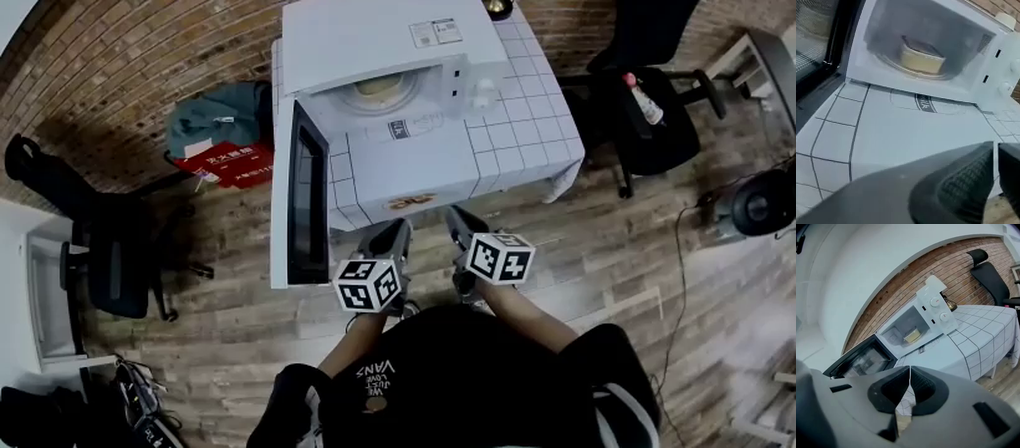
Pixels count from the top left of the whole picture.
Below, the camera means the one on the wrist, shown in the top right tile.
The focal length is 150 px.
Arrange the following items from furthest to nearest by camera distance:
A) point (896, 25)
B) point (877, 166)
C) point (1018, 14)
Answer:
point (1018, 14) > point (896, 25) > point (877, 166)

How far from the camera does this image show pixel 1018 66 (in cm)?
28.8

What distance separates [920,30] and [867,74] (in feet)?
1.00

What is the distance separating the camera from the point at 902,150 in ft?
0.85

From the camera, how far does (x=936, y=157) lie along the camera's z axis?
0.09m

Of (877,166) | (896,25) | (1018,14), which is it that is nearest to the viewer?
(877,166)

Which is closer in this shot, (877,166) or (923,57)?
(877,166)

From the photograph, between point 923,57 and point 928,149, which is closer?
point 928,149

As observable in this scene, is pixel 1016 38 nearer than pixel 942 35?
Yes

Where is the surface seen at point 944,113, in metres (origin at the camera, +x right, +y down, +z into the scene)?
(0.087, 0.005, 0.369)

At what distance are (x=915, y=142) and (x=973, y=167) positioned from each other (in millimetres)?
199

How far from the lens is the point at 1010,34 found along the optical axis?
274 millimetres

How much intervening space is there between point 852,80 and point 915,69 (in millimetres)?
149

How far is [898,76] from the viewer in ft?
1.14

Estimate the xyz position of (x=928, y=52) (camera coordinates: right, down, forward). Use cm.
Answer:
(4.3, -15.2, 37.6)

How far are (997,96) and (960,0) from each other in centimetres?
27.2

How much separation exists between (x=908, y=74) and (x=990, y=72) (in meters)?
0.21

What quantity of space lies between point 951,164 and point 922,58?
32.7 centimetres

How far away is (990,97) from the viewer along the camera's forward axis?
0.36 metres

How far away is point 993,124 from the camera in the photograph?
0.37m

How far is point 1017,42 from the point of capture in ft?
0.86

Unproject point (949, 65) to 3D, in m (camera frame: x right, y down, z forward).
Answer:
(0.132, -0.156, 0.481)

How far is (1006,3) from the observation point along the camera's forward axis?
562mm
